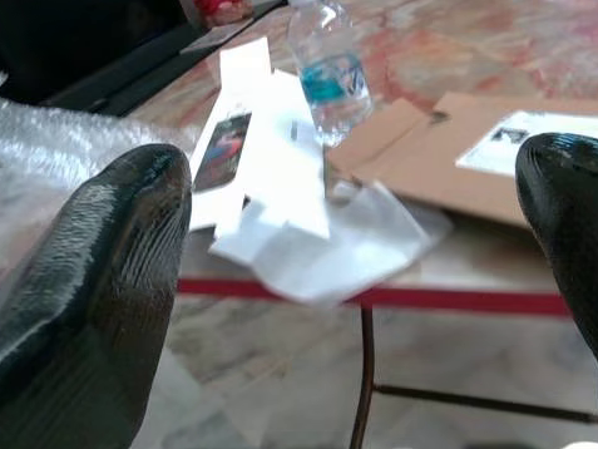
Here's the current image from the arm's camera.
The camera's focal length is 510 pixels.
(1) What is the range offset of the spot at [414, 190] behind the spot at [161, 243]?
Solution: 23.0 cm
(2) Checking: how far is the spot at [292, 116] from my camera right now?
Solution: 46.6 cm
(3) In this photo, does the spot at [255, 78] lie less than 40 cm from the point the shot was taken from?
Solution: no
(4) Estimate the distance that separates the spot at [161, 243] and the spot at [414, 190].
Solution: 24.8 cm
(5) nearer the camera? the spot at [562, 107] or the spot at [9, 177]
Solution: the spot at [562, 107]
